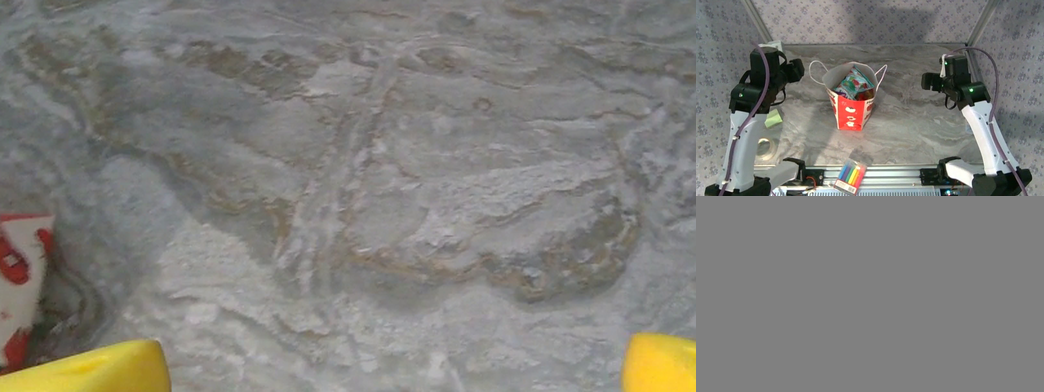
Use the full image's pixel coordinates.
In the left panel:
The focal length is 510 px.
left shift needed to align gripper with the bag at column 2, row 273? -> Yep
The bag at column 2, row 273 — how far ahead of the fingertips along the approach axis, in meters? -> Around 0.181 m
